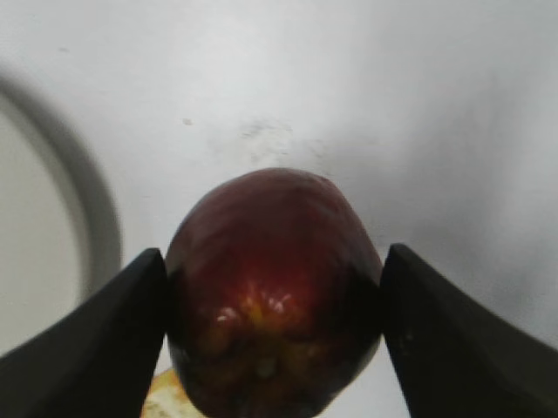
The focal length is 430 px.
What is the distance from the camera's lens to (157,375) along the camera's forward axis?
262mm

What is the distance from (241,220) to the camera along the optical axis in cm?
10.7

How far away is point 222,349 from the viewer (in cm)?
9.5

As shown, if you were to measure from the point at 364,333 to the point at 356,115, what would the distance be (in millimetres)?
138

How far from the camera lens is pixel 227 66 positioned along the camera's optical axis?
22.2cm

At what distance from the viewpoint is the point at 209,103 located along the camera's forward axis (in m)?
0.23

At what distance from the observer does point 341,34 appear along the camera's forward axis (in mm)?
212

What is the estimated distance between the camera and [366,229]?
0.24m

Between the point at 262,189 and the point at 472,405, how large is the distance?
0.07m

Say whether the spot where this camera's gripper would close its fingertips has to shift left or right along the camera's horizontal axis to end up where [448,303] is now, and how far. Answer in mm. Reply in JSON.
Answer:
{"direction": "right", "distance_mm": 36}

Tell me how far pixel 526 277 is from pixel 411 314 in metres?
0.17

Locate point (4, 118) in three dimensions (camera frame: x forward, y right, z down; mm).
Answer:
(225, -144, -39)

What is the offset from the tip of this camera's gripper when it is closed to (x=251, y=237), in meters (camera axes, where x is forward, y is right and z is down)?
(-0.018, -0.006, -0.015)

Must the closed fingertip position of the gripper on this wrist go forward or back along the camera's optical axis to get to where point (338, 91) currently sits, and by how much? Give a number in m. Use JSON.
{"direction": "forward", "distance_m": 0.098}

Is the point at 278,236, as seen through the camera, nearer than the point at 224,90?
Yes

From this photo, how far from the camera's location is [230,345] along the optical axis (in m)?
0.10

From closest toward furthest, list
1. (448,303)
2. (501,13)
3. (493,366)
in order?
(493,366), (448,303), (501,13)

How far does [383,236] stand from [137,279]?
0.547 feet

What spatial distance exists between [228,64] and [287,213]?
13.7 centimetres

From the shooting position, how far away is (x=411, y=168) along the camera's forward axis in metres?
0.23

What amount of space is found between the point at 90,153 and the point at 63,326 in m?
0.18

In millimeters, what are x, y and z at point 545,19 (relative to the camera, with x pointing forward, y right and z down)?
(201, 124, -81)

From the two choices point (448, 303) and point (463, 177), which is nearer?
point (448, 303)

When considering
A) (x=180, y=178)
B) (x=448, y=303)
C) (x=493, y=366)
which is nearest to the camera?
(x=493, y=366)

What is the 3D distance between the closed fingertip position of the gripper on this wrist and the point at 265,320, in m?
0.03

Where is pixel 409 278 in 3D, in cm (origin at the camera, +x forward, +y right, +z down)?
(10.3, 3.1, 2.0)

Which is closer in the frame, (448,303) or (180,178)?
(448,303)
